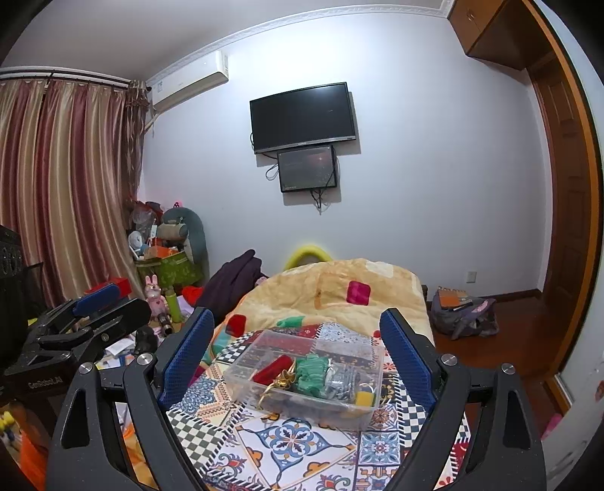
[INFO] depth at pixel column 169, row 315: 1.15 meters
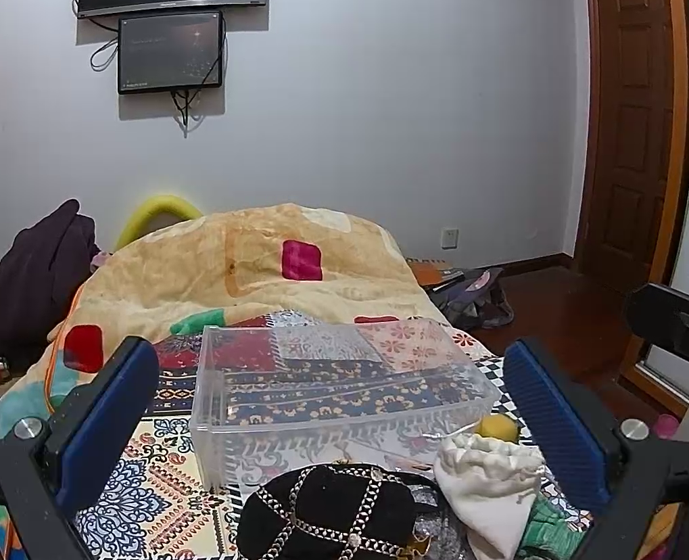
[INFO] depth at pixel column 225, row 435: 0.28 meters
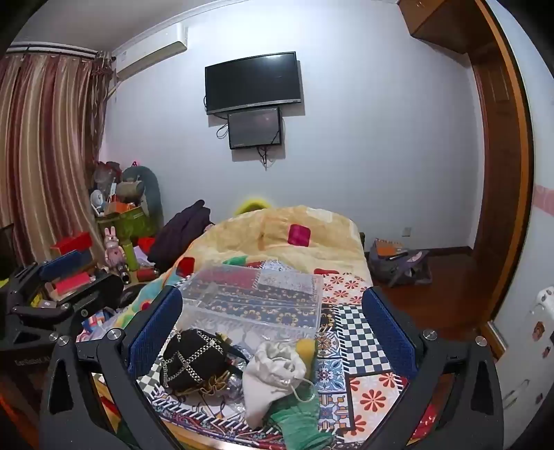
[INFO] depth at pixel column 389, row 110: 1.27 meters
